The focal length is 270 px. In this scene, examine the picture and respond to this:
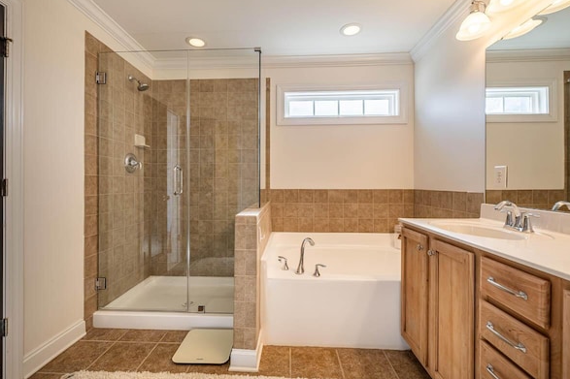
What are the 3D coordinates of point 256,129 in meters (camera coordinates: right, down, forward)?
(-0.28, -0.59, 2.59)

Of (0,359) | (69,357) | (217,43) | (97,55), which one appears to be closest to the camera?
(0,359)

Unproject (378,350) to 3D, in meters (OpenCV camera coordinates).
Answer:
(0.64, 1.11, 1.91)

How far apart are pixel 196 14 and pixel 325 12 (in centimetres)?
102

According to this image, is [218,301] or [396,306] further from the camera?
[218,301]

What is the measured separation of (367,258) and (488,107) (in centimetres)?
156

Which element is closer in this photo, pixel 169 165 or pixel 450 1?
pixel 450 1

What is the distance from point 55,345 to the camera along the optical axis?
1.74 m

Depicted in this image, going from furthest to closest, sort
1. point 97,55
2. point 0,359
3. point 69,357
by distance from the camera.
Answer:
point 97,55, point 69,357, point 0,359

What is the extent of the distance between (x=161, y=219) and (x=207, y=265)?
63 centimetres

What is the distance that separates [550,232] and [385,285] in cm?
92

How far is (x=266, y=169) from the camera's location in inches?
113

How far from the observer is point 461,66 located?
202 cm

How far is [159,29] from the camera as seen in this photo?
2.30 metres

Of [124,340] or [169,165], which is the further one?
[169,165]

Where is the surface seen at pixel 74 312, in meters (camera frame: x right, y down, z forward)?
(-1.52, 0.89, 1.91)

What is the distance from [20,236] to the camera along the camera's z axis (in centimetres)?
148

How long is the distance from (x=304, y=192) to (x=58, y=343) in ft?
7.43

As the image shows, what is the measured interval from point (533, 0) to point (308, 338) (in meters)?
2.43

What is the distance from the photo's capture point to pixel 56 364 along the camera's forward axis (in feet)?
5.47

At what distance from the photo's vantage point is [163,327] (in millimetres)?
2136

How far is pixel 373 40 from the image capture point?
2480mm

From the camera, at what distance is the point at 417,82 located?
8.97 feet
